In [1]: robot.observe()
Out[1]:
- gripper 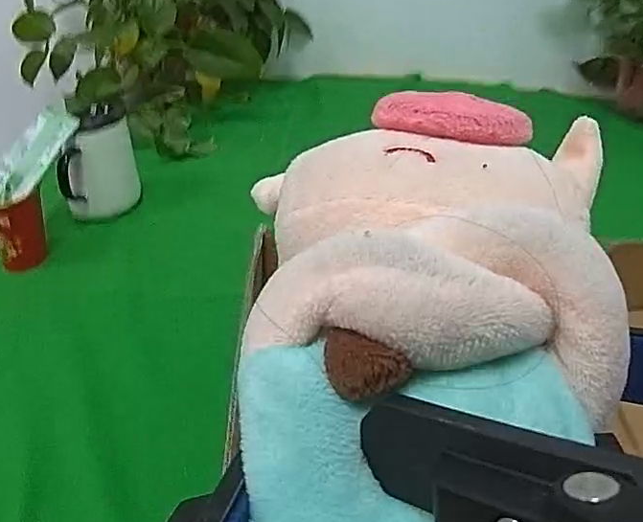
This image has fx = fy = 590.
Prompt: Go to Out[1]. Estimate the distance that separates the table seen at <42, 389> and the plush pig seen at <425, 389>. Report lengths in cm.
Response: 38.3 cm

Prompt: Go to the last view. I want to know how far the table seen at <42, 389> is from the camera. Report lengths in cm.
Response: 39.9 cm

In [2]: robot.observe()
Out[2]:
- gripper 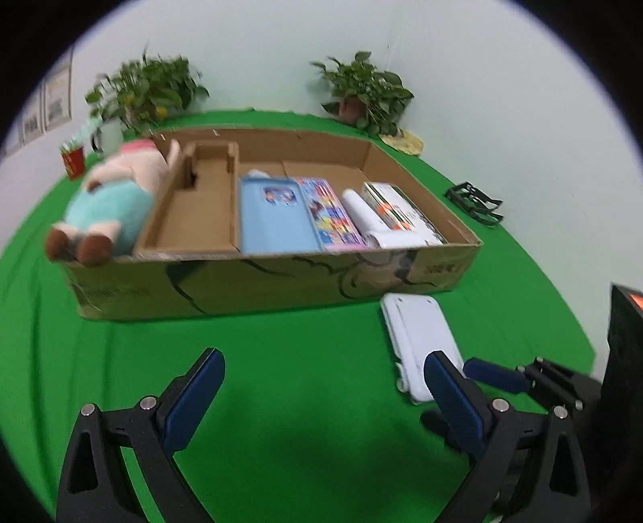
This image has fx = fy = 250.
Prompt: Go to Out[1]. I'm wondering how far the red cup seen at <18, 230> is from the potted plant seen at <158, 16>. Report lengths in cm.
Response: 43.6 cm

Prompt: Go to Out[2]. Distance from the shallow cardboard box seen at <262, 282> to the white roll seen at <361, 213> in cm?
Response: 16.7 cm

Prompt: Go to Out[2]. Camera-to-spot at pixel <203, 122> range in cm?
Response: 67.4 cm

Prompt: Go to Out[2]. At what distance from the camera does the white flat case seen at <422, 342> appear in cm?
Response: 19.3 cm

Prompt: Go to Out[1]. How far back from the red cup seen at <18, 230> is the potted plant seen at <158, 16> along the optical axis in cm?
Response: 28.3 cm

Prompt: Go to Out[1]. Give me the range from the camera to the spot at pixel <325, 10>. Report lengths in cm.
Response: 105.0 cm

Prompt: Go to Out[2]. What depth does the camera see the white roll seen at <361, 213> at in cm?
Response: 29.1 cm

